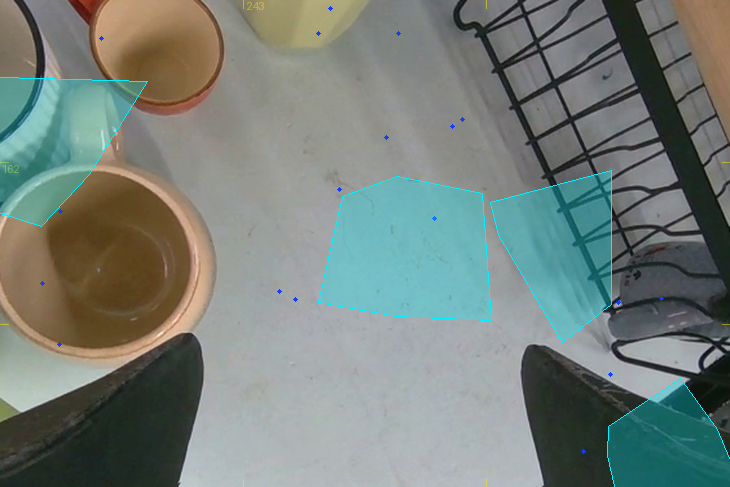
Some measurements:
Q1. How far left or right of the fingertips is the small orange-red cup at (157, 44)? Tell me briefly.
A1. It's 11.7 cm to the left.

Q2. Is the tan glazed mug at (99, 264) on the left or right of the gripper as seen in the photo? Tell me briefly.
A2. From what I can see, left.

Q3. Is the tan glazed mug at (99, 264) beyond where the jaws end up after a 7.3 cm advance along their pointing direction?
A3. Yes

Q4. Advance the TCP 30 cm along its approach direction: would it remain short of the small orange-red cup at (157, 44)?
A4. No

